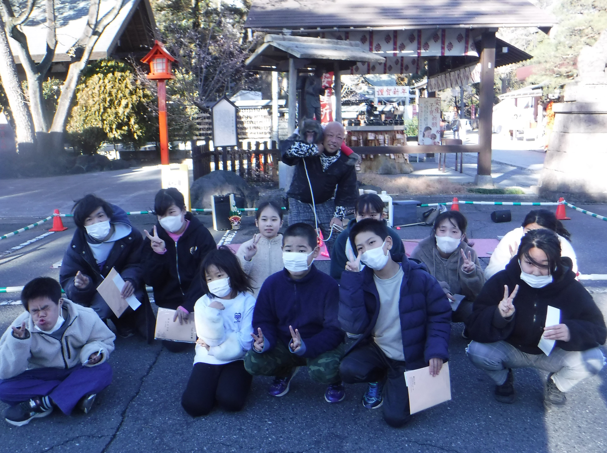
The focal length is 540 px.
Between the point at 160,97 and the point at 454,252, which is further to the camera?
the point at 160,97

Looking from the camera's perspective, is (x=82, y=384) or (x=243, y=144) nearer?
(x=82, y=384)

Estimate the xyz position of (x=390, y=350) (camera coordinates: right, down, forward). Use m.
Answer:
(0.51, 0.73, 3.14)

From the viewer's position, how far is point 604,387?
3.34m

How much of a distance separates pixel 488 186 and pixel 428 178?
1.94 metres

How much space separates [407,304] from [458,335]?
1.41 meters

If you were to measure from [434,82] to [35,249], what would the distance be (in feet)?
35.1

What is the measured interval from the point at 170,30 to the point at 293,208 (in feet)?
55.5

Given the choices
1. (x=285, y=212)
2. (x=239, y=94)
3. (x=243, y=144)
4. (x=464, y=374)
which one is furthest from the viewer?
(x=239, y=94)

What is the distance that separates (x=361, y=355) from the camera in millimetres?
3129

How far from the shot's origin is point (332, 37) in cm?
1027

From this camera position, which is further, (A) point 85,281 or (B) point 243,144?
(B) point 243,144

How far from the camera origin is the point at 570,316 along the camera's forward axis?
2.97m

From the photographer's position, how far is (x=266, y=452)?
2773 millimetres

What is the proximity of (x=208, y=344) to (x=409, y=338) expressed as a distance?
1.20 metres

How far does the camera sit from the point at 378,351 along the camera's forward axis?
10.5 feet

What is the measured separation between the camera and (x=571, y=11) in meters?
27.5

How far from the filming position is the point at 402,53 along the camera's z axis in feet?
35.0

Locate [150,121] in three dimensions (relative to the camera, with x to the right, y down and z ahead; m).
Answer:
(-5.08, -3.51, 17.81)

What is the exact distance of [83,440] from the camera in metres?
2.90

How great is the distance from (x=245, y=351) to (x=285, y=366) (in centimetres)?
26

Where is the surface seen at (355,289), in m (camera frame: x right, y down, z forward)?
(0.29, 0.35, 3.01)

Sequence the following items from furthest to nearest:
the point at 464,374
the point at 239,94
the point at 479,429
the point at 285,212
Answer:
the point at 239,94, the point at 285,212, the point at 464,374, the point at 479,429
